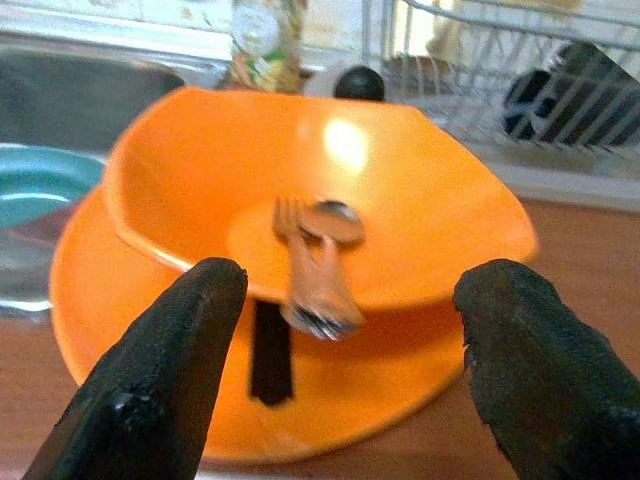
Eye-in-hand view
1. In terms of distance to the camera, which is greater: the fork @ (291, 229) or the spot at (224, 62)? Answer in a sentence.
The farther one is the spot at (224, 62).
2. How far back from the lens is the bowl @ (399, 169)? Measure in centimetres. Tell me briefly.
Looks like 25.6 centimeters.
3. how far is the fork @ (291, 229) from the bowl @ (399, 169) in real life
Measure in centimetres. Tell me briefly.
Straight line: 8.0 centimeters.
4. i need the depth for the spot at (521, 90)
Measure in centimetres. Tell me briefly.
About 36.7 centimeters from the camera.
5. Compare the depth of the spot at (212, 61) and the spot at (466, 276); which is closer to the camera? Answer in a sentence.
The spot at (466, 276) is nearer the lens.
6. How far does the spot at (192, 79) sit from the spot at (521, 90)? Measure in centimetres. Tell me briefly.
Somewhere around 35.0 centimeters.
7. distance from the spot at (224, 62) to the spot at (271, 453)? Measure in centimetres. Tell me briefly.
Straight line: 50.8 centimeters.
